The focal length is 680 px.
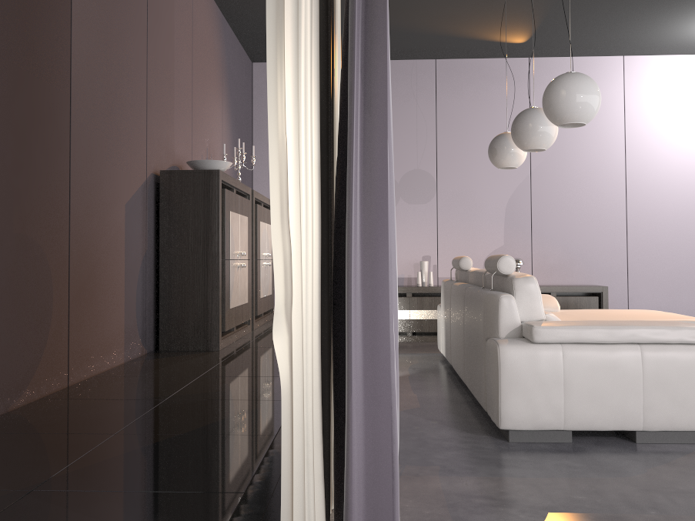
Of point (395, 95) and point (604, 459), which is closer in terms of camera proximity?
point (604, 459)

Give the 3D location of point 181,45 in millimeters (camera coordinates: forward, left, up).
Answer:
(4626, 1143, 1476)

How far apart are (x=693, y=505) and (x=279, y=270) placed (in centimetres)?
192

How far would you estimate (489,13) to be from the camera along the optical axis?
19.5 feet

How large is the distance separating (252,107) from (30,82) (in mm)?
4929

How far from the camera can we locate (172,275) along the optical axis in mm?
4048

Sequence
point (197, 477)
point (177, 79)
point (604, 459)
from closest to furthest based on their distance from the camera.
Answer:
1. point (197, 477)
2. point (604, 459)
3. point (177, 79)

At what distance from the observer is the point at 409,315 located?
6914mm

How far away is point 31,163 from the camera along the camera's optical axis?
8.49ft

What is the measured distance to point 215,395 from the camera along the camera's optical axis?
272cm

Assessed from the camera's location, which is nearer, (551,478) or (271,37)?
(271,37)

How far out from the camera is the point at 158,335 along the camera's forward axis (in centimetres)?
415

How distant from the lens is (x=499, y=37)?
21.7 feet

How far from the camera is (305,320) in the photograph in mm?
1371

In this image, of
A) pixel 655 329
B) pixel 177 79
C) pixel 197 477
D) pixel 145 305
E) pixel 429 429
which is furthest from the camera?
pixel 177 79

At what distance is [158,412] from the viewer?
2420 millimetres

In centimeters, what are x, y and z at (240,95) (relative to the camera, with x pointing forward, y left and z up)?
(674, 107, 165)

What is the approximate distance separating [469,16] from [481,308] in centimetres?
350

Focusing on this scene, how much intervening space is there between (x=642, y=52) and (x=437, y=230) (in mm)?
2845

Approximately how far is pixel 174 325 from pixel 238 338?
67 cm

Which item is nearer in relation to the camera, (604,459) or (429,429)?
(604,459)

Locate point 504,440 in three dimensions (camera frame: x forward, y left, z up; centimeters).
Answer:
(317, -72, -83)

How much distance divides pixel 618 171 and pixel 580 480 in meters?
5.37
